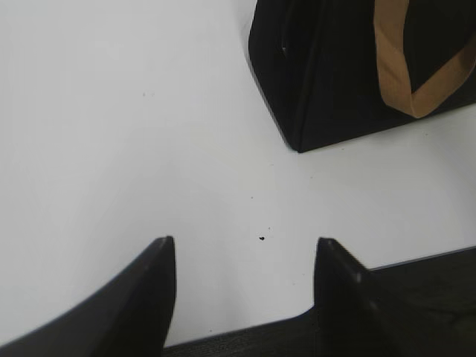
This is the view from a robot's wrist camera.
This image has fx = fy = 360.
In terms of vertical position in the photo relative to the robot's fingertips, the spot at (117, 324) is further down.
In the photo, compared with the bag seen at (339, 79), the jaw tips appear lower.
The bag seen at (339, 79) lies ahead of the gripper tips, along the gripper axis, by 206 millimetres.
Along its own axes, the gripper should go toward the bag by 78 millimetres right and 35 millimetres up.
